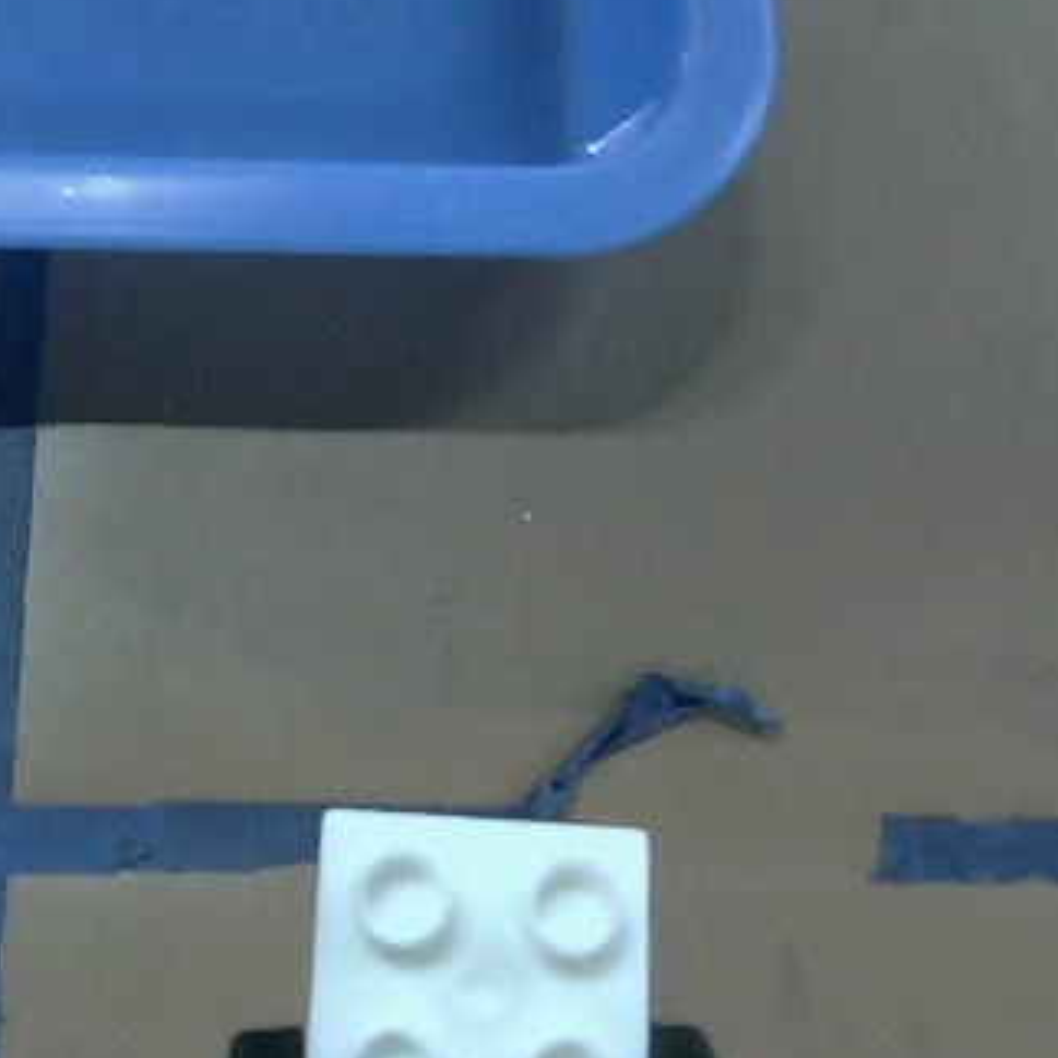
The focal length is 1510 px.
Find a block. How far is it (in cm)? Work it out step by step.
Pixel: (473, 1036)
Edge pixels: (311, 984), (648, 1004)
Size in pixels = √((648 − 311)² + (1004 − 984)²) = 338 px
True size ≈ 3.1 cm
Depth = focal length × true size / size in pixels = 1510 × 3.1 / 338 = 13.8 cm
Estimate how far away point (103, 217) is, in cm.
21.0
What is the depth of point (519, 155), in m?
0.26
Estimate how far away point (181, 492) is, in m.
0.24
